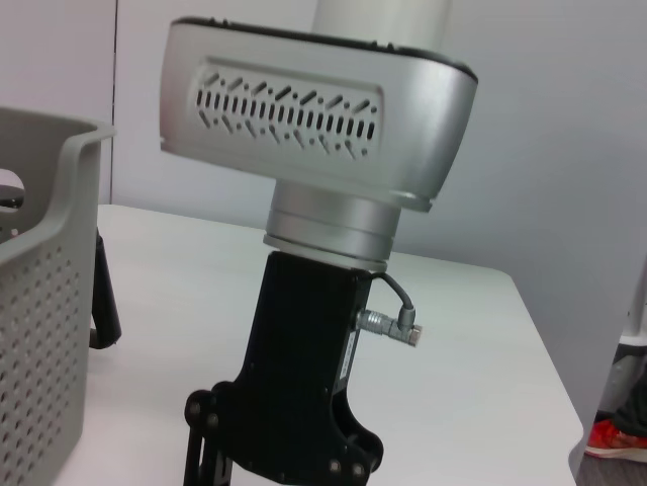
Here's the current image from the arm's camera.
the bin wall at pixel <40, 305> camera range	0.288 m
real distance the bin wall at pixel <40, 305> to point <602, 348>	0.806 m
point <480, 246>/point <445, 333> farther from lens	Point <480, 246>
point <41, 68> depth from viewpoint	0.865 m
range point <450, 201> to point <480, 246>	0.077 m
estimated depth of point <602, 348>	0.882 m
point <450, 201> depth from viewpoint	0.848 m
